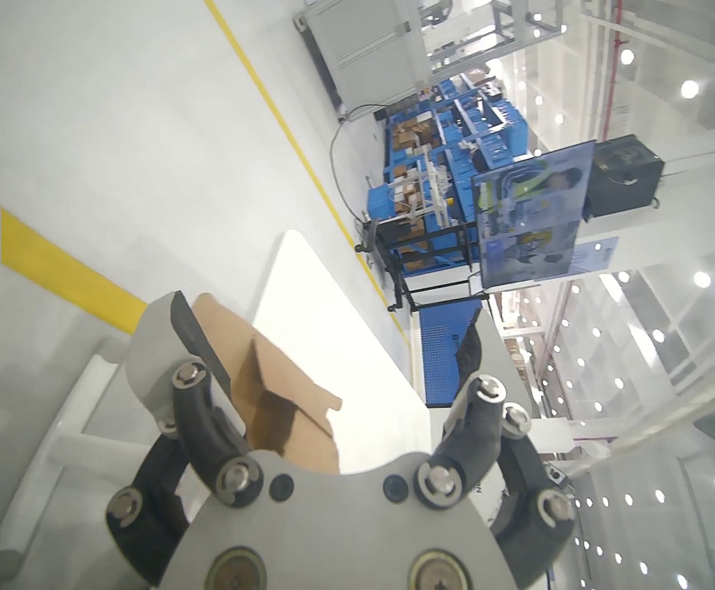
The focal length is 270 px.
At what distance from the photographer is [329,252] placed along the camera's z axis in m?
1.921

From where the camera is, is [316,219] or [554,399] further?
[554,399]

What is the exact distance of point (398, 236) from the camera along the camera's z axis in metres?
2.624

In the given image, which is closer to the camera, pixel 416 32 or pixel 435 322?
pixel 416 32

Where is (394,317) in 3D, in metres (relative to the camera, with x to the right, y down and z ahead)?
(0.633, 0.207, 3.247)

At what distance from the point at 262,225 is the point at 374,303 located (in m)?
1.609

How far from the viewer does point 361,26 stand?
210.7 centimetres

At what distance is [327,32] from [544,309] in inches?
224.02

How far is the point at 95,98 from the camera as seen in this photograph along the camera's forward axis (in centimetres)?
67.2

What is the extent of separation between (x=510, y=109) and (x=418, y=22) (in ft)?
8.894

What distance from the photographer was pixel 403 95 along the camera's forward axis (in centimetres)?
251.1

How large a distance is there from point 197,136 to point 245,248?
18.03 inches

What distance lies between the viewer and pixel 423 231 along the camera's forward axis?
301.7 cm

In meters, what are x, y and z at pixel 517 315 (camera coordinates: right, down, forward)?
(3.591, 0.315, 5.363)

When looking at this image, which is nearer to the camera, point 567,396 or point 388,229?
point 388,229

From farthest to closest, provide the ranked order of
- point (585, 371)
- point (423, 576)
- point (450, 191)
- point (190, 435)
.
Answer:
point (585, 371)
point (450, 191)
point (190, 435)
point (423, 576)

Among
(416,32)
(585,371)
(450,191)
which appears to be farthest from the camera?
(585,371)

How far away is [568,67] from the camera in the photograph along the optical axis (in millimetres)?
4305

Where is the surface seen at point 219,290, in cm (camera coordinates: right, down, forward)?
(-45.1, -3.6, 97.9)

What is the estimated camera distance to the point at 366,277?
2.576 meters

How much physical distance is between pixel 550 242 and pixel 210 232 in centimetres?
273.2

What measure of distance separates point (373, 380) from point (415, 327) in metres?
3.753

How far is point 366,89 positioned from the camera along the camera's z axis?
8.287 feet
